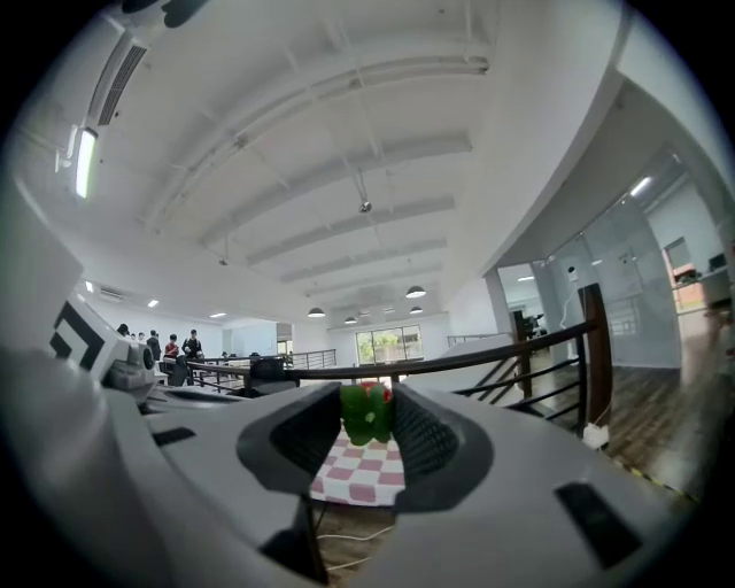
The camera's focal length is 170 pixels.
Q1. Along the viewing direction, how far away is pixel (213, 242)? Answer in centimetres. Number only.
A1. 282.6

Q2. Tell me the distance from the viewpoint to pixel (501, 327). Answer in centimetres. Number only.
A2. 295.6

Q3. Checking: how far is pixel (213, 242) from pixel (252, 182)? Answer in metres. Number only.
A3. 1.779

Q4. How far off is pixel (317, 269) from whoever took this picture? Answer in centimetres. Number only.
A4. 497.5

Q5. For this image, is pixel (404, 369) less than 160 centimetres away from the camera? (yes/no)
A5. Yes.

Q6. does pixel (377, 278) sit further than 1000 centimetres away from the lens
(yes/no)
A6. No.

